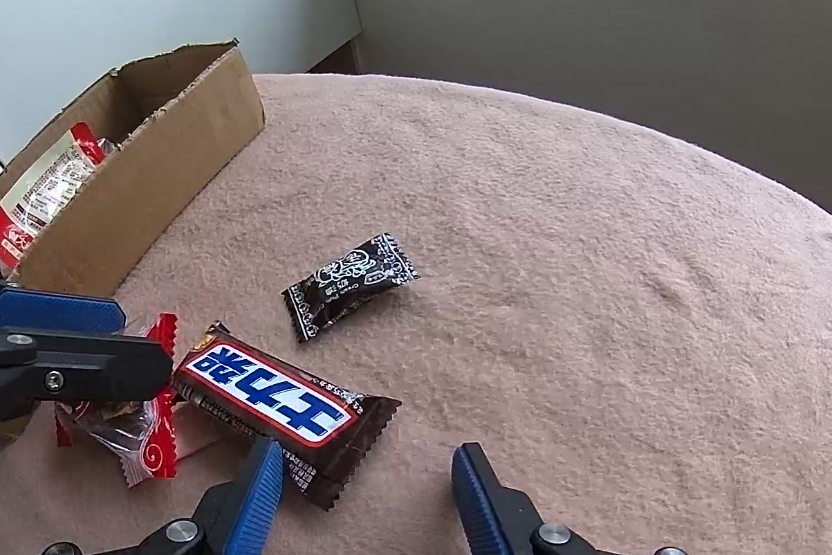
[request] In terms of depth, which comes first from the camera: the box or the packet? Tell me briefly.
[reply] Closer: the packet
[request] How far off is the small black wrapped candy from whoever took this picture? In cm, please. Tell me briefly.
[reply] Depth: 15.4 cm.
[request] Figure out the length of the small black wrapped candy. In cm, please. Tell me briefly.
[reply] 5.0 cm.
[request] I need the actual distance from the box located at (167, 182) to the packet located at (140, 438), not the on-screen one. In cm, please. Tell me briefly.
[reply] Looks like 14.0 cm.
